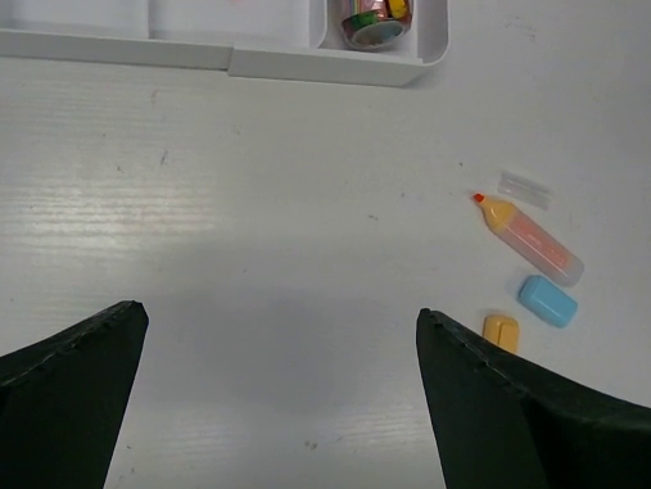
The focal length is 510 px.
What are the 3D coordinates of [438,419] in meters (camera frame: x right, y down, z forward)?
(0.028, 0.043, 0.125)

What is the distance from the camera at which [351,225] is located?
34.5 centimetres

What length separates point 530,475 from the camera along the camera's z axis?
77mm

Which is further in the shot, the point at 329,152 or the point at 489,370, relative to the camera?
the point at 329,152

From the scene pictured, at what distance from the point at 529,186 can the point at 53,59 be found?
33.3cm

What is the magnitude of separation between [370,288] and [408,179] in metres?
0.08

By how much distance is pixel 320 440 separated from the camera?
33.8 centimetres

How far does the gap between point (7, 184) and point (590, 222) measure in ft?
1.33

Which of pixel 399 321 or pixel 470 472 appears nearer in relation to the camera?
pixel 470 472

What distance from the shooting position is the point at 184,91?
0.32 meters

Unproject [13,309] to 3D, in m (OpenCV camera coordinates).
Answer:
(-0.186, 0.039, 0.288)

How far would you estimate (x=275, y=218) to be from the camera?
0.33m

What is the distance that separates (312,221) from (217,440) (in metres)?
0.16

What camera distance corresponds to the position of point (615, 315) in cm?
40.3

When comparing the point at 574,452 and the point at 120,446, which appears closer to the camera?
the point at 574,452

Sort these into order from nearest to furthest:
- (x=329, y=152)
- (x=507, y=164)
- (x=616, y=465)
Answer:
1. (x=616, y=465)
2. (x=329, y=152)
3. (x=507, y=164)

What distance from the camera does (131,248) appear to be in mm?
306

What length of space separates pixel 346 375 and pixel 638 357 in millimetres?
244

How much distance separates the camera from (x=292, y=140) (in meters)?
0.33

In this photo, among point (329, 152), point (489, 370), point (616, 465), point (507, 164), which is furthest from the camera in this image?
point (507, 164)

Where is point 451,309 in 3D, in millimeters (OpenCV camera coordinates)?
(90, 47, 365)

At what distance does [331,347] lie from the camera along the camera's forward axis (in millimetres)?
341

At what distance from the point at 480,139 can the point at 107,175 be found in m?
0.26
